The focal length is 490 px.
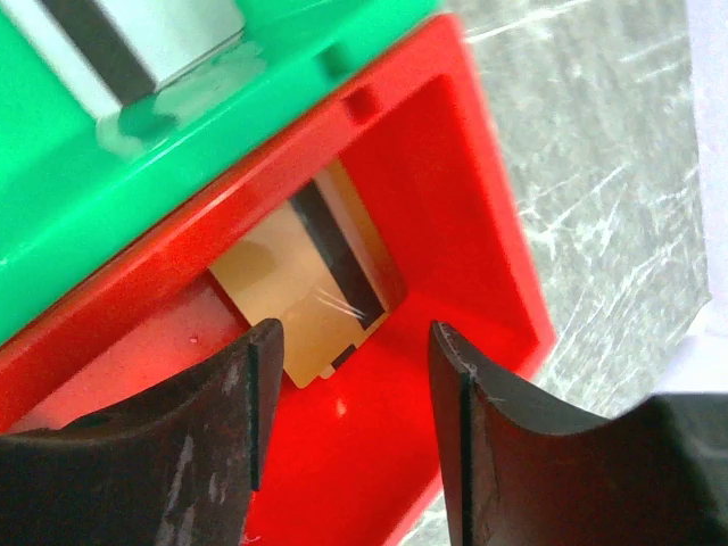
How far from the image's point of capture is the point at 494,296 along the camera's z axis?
0.167m

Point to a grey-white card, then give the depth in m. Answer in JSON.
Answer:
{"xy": [127, 34], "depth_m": 0.139}

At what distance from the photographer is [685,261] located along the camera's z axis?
43.6 cm

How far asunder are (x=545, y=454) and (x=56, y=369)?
0.074m

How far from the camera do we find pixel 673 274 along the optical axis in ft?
1.399

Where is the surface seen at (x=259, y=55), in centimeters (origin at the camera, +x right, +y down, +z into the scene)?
(-2.4, -5.0, 11.4)

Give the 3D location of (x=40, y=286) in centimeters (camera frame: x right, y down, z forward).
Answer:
(-5.0, 0.2, 7.7)

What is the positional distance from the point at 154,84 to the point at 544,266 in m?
0.238

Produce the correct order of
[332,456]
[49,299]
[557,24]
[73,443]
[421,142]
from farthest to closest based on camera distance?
[557,24]
[332,456]
[421,142]
[49,299]
[73,443]

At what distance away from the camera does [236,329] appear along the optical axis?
181 millimetres

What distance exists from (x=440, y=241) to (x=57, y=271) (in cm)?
11.7

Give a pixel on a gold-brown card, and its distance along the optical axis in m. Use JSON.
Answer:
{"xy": [298, 273], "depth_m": 0.178}

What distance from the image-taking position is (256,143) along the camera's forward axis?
93 mm

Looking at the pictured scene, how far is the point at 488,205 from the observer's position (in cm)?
13.7

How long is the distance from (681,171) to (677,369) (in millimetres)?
240

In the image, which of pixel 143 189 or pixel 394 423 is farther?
pixel 394 423

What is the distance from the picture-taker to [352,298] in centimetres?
19.6

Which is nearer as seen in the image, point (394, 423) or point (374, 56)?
point (374, 56)

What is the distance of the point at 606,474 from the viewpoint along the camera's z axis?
0.042 m
